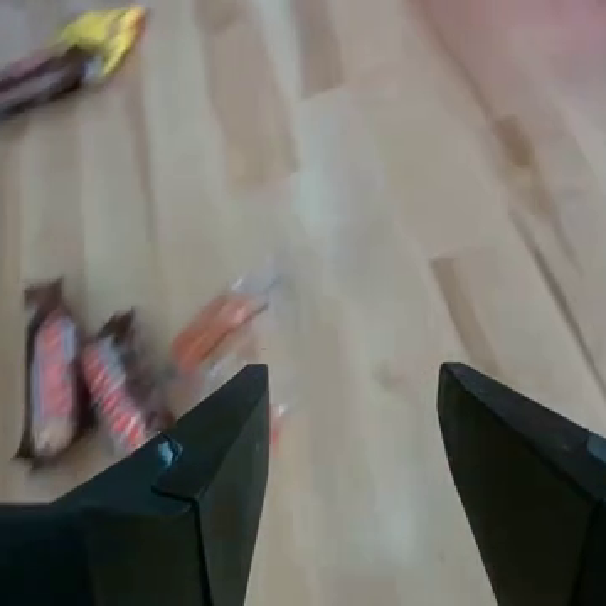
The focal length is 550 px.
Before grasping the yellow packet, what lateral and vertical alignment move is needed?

Left by 162 mm, up by 98 mm

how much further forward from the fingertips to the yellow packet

Around 335 mm

